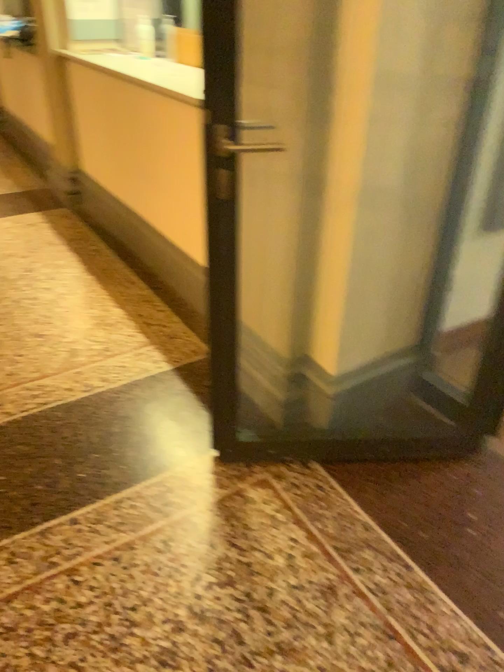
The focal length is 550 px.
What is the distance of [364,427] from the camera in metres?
1.89

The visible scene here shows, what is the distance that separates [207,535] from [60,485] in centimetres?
51

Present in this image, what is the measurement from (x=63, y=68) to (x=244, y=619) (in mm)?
3597

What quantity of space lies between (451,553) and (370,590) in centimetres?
28

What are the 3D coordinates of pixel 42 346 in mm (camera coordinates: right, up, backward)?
(-919, -78, -2438)

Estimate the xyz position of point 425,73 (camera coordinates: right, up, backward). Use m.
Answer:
(0.48, 0.70, -1.52)

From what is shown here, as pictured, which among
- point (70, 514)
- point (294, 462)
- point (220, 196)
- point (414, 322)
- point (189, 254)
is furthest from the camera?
point (189, 254)

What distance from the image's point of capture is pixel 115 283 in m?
2.97

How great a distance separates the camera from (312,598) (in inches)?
57.4

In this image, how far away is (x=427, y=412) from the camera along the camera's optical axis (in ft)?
6.64

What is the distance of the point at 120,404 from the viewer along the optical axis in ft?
6.91

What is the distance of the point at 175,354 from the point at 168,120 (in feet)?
3.64

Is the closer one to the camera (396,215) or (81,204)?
(396,215)

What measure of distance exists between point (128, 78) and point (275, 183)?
149cm

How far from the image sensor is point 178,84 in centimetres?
255

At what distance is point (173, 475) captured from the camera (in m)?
1.81

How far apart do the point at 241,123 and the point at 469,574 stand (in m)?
1.34

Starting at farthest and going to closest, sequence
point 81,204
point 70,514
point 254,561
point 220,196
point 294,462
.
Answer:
point 81,204 > point 294,462 > point 70,514 > point 254,561 > point 220,196

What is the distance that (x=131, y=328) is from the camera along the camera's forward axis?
2.58 meters

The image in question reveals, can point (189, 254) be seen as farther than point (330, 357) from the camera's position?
Yes

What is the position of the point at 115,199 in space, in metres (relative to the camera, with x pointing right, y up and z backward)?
(-0.86, 0.82, -3.51)

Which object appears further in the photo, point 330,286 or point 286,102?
point 330,286

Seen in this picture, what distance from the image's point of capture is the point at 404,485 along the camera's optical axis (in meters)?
1.79
